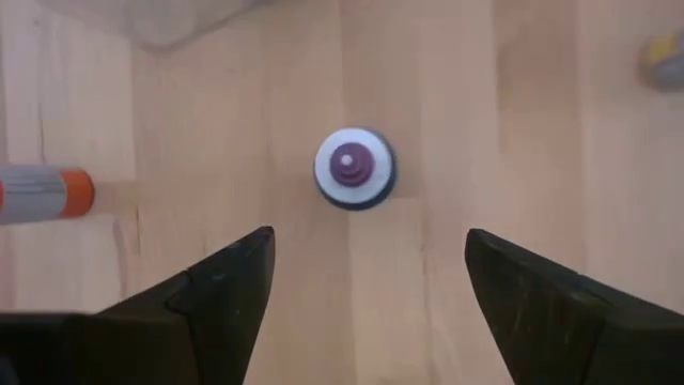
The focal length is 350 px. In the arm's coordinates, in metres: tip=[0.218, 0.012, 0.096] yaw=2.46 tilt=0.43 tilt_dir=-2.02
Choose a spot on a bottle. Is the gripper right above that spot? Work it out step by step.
Bottle: at (355, 169)
Where the gripper would land: (376, 231)
Gap right in the image ≈ -0.006 m
Gap up in the image ≈ 0.026 m
Image right, in the arm's axes = (cos(yaw), sin(yaw)) = (cos(2.46), sin(2.46)) = (-0.777, 0.630)
Image up, in the arm's axes = (-sin(yaw), cos(yaw)) = (-0.630, -0.777)
Move = gap right × image right + gap up × image up = -0.006 × (-0.777, 0.630) + 0.026 × (-0.630, -0.777) = (-0.012, -0.024) m
Target = tip + move = (0.218, 0.012) + (-0.012, -0.024) = (0.206, -0.012) m
Distance to move = √((-0.012)² + (-0.024)²) = 0.027 m
Lined up (within 0.02 m)? 0.027 ≥ 0.02, so no
